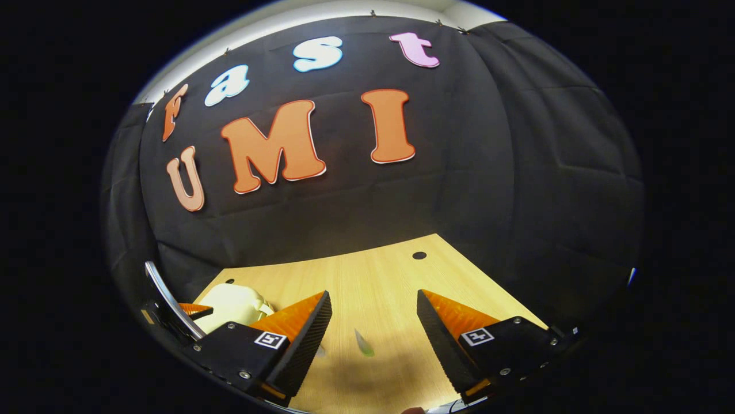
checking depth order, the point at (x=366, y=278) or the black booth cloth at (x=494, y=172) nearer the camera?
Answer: the point at (x=366, y=278)
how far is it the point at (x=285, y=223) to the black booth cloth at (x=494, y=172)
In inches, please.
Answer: 35.5 in
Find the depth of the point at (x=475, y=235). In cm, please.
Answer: 80.1 cm
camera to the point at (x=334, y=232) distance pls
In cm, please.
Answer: 70.1 cm
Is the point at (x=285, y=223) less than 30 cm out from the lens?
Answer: no
